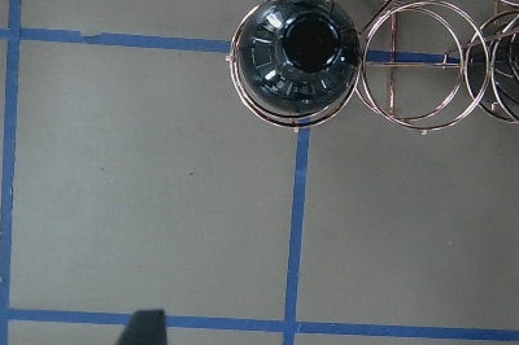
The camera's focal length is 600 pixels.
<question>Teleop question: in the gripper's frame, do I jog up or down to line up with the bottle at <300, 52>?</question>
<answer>The gripper should go up.</answer>
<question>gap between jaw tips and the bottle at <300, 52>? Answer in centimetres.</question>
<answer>It's 12.0 cm.</answer>
